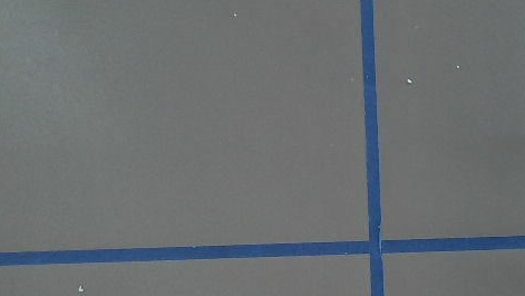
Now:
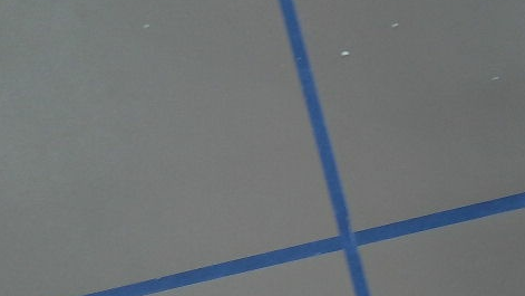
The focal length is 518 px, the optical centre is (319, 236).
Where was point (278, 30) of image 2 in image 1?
[349, 46]
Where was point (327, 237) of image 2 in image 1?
[356, 240]
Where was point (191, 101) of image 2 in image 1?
[257, 91]
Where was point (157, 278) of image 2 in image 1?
[193, 246]
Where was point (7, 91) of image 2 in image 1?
[81, 41]
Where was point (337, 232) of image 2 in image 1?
[366, 237]
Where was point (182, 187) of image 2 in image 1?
[233, 167]
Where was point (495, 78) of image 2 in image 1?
out of view
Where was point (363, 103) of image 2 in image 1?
[413, 128]
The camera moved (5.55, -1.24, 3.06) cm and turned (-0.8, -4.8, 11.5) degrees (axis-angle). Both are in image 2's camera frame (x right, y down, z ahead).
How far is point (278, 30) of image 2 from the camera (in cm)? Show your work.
In image 1: (349, 46)
Lens distortion: small
Without the rotation = (349, 46) rotated by (0.8, 4.8, -11.5) degrees = (353, 30)
Disparity in x = 353 - 278 = 75 px
Pixels from centre = 353 - 319 = 34 px
Depth = (focal length · move right - pixels from centre · move ahead) / disparity = (518 · 5.55 - 34 · 3.06) / 75 = (2874.9 - 104.04) / 75 = 2770.86 / 75 = 36.9 cm
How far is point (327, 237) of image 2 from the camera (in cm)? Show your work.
In image 1: (356, 240)
Lens distortion: small
Without the rotation = (356, 240) rotated by (0.8, 4.8, -11.5) degrees = (399, 221)
Disparity in x = 399 - 327 = 72 px
Pixels from centre = 399 - 319 = 80 px
Depth = (focal length · move right - pixels from centre · move ahead) / disparity = (518 · 5.55 - 80 · 3.06) / 72 = (2874.9 - 244.8) / 72 = 2630.1 / 72 = 36.5 cm
